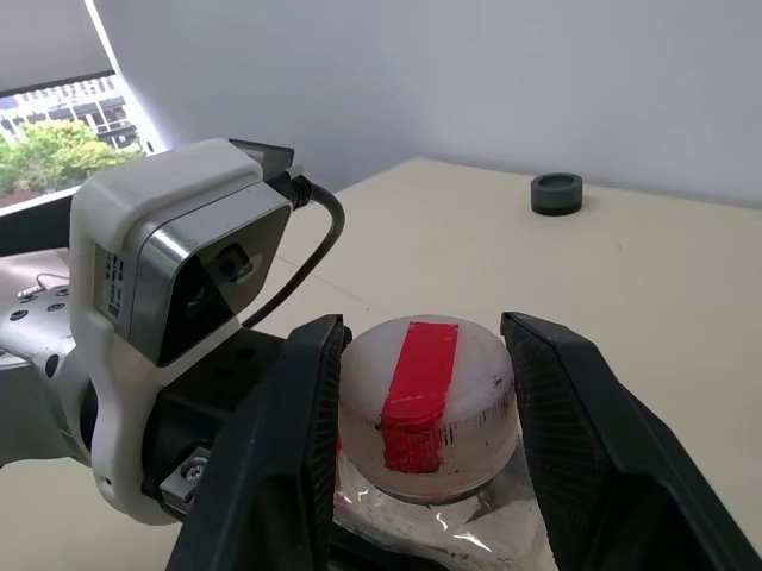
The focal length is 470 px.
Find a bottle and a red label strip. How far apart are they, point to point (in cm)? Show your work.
Bottle: at (435, 484), depth ≈ 8.7 cm
Red label strip: at (413, 405), depth ≈ 8.4 cm
Difference across the image ≈ 1.6 cm
Depth difference = 8.7 - 8.4 = 0.3 cm
Straight-line distance = sqrt(difference across the image^2 + depth difference^2) = sqrt(1.6^2 + 0.3^2) = 1.6 cm
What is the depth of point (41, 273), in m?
0.191
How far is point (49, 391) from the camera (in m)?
0.149
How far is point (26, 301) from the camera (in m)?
0.173
